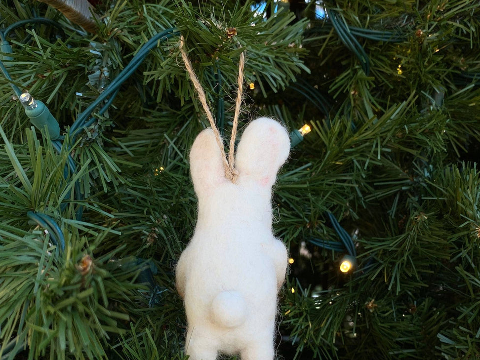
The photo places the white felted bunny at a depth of thirty-four centimetres.
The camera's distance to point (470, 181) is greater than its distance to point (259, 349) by five centimetres.
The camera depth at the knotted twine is thirty-five centimetres.
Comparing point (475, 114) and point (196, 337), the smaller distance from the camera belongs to point (196, 337).
